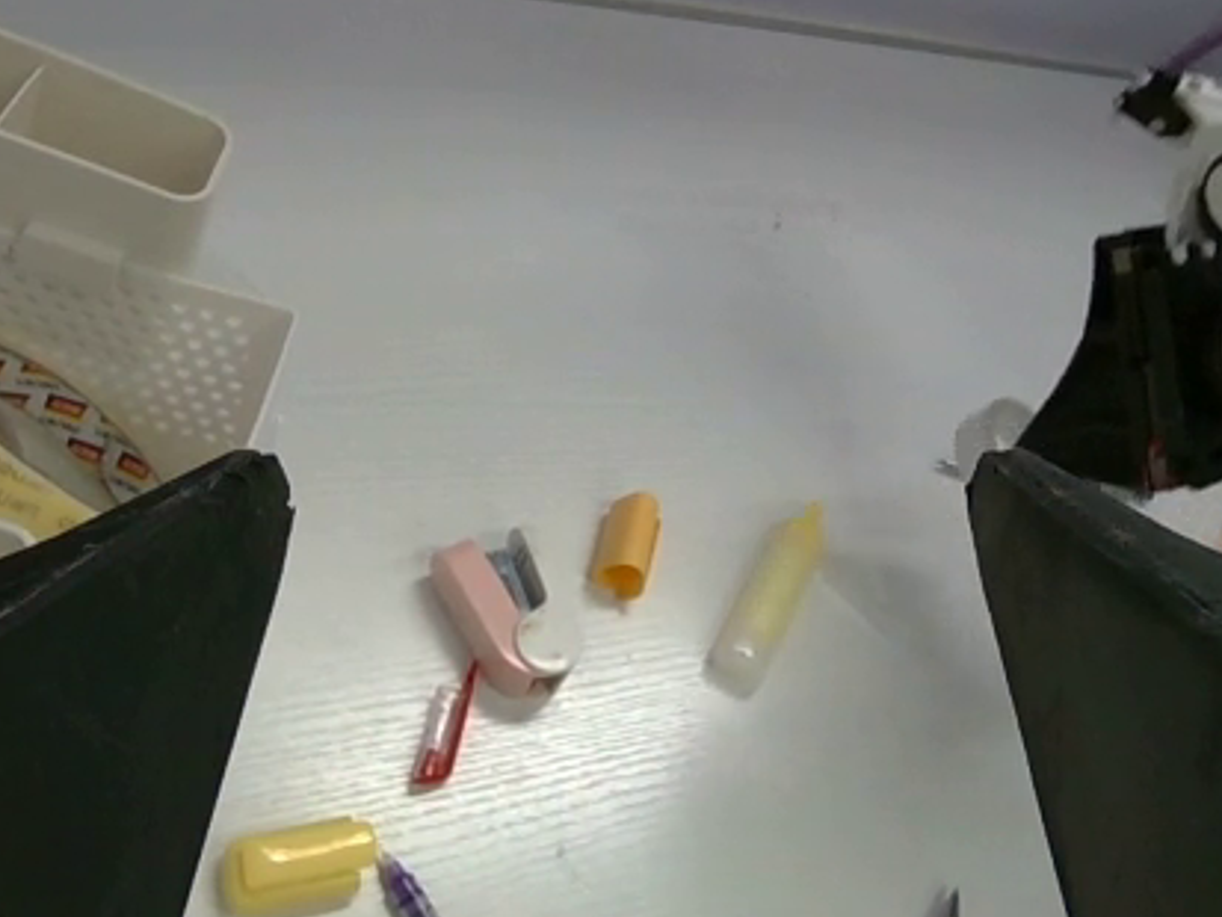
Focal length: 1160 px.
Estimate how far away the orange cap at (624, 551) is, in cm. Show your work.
Actual size ≈ 4.4 cm
Endpoints: (614, 596), (638, 492)
Apparent size = √((638 - 614)² + (596 - 492)²) = 107 px
Depth = focal length · actual size / apparent size = 1160 · 4.4 / 107 = 47.7 cm
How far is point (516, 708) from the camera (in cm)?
43.1
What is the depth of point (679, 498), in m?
0.520
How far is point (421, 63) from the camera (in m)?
0.647
